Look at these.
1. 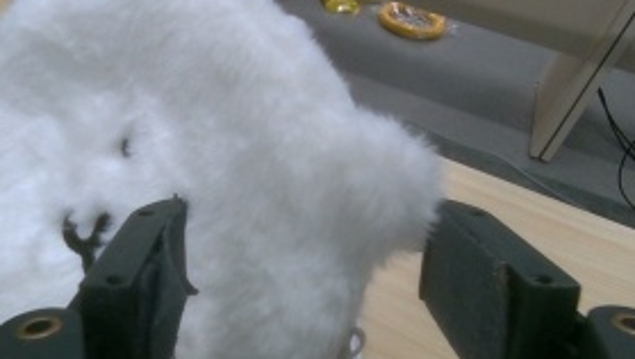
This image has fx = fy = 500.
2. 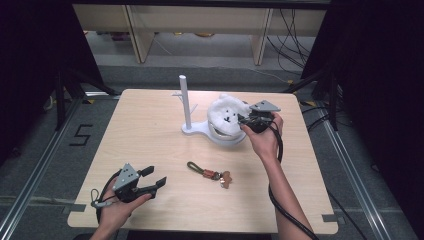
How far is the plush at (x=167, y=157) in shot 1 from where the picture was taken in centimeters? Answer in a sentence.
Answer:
It's about 12.4 centimetres away.
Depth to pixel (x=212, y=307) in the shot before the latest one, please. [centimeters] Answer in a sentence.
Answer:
It's 11.0 centimetres away.
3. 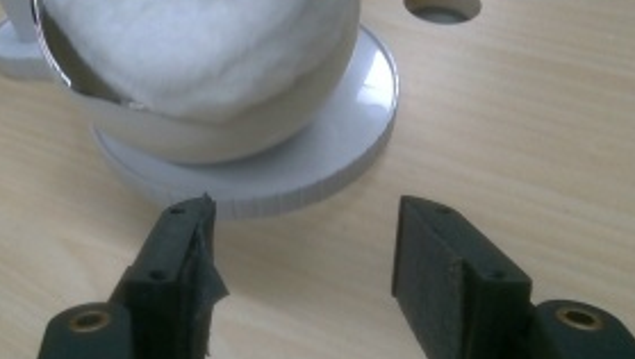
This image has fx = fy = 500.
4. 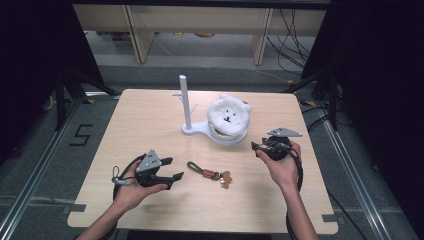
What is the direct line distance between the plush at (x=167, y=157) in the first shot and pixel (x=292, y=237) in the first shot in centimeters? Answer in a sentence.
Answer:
That's roughly 4.2 centimetres.
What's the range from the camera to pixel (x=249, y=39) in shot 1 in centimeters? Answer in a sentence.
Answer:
Its depth is about 11.3 centimetres.
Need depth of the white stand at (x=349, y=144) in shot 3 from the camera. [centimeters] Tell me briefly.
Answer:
Roughly 24.5 centimetres from the viewpoint.
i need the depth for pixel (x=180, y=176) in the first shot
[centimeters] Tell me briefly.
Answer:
Depth: 12.2 centimetres.
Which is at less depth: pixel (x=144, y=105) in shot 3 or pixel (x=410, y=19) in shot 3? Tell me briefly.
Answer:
Looks like pixel (x=144, y=105) in shot 3.
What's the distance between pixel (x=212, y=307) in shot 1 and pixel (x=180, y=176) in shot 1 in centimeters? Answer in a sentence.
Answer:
I'd say 3.4 centimetres.
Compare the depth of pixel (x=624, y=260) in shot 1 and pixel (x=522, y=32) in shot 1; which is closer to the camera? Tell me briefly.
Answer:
Going with pixel (x=624, y=260) in shot 1.
